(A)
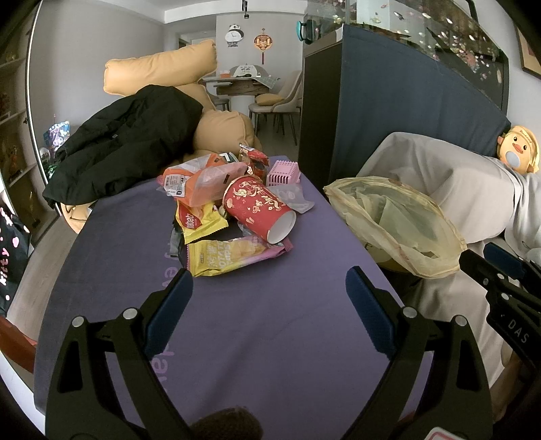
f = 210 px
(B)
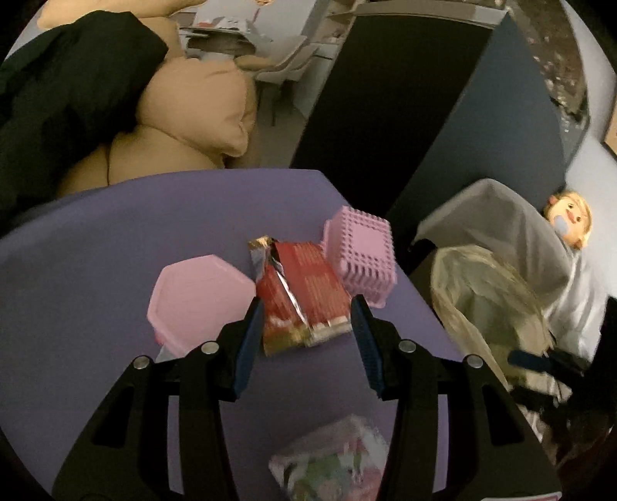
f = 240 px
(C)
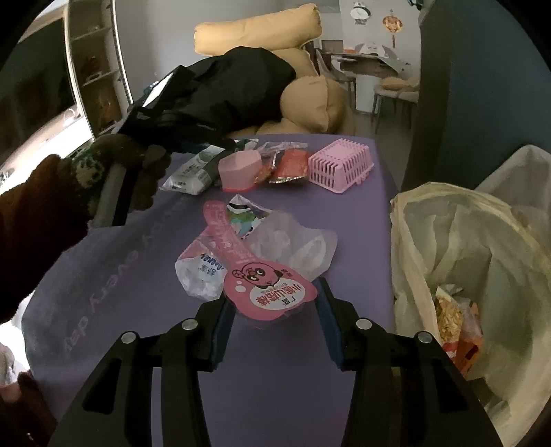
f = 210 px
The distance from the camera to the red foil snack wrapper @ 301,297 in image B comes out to 14.2 cm.
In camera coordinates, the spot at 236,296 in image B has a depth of 12.2 cm.
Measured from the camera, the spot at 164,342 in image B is 9.4 cm away.
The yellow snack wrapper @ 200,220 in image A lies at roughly 29.3 cm from the camera.
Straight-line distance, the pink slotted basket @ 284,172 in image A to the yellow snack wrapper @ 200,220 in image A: 19.0 cm.
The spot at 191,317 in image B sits 10.6 cm from the camera.
